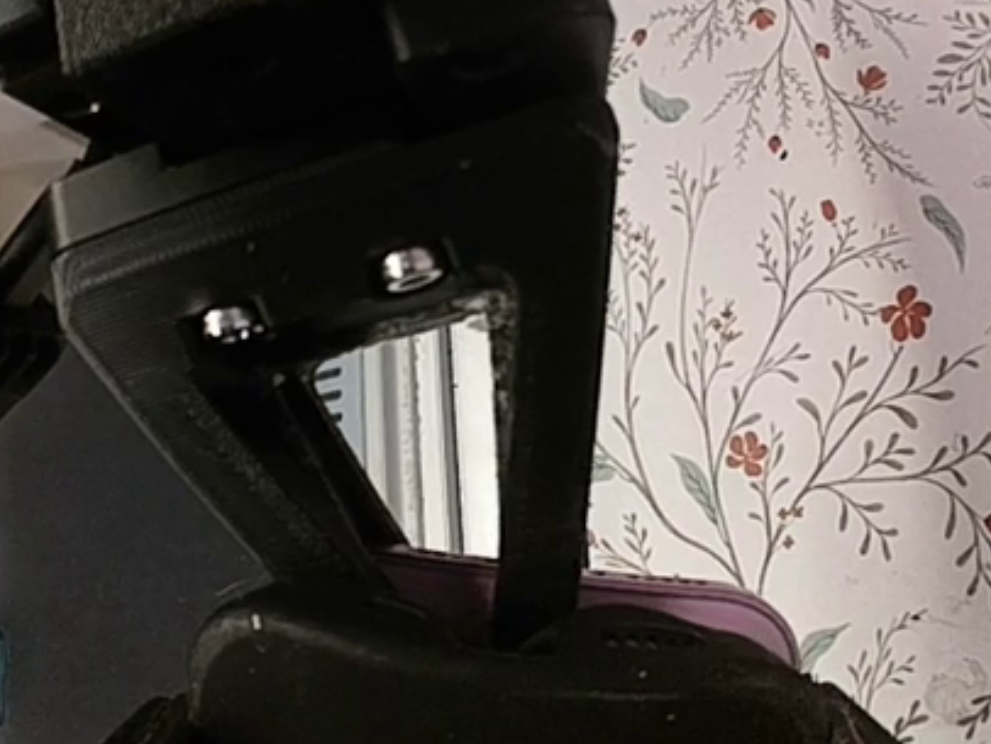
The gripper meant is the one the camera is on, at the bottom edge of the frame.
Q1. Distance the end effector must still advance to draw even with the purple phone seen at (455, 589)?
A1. 0.5 in

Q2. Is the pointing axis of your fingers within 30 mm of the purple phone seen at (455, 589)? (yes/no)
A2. yes

